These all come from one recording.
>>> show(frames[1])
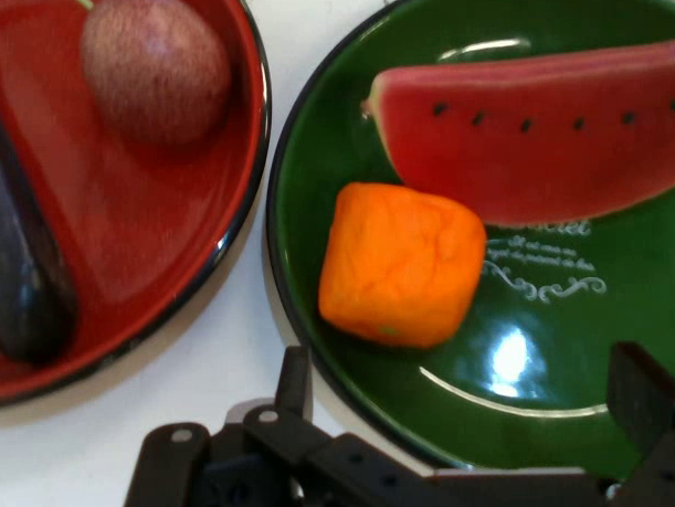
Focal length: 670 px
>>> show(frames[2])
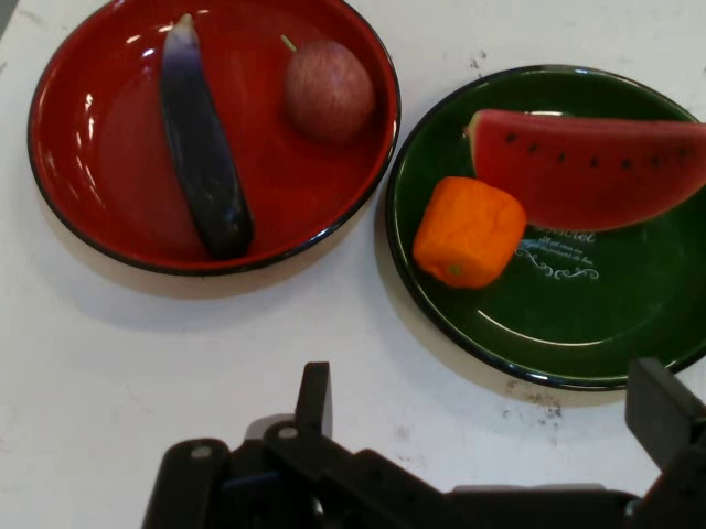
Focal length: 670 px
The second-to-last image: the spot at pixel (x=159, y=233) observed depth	30.1 cm
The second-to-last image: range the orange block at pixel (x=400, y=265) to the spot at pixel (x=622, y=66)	10.3 cm
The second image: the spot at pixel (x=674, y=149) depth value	38.6 cm
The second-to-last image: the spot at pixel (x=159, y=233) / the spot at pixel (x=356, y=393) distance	11.9 cm
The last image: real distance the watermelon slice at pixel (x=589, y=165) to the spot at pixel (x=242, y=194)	21.1 cm
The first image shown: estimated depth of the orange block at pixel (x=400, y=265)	23.3 cm
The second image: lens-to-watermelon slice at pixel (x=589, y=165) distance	39.6 cm
